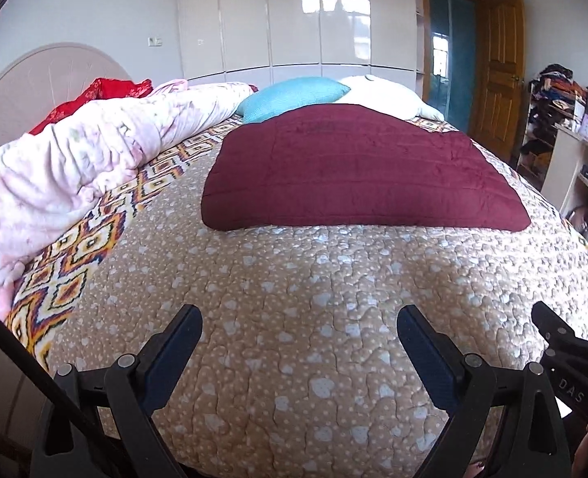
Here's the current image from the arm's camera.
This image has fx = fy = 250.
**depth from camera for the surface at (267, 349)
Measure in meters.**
0.203 m

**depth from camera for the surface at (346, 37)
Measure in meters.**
1.553 m

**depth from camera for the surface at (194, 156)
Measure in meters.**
0.664 m

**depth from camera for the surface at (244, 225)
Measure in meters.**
0.335 m

